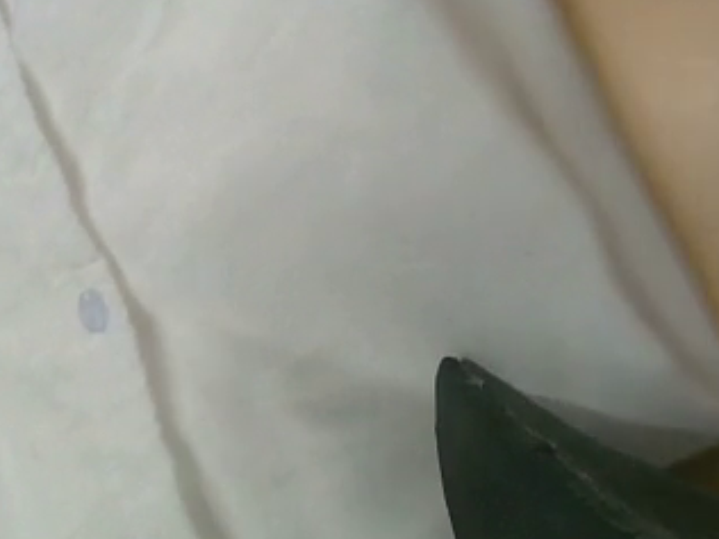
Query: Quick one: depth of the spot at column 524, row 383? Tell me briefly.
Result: It's 5.5 inches away.
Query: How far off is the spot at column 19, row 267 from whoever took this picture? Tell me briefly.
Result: Depth: 10.0 inches.
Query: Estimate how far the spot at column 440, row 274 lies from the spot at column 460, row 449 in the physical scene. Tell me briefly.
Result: 1.1 inches
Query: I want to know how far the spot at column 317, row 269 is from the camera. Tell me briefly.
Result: Looks like 6.7 inches.
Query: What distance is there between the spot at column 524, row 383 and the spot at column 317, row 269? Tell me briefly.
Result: Roughly 1.9 inches in a straight line.
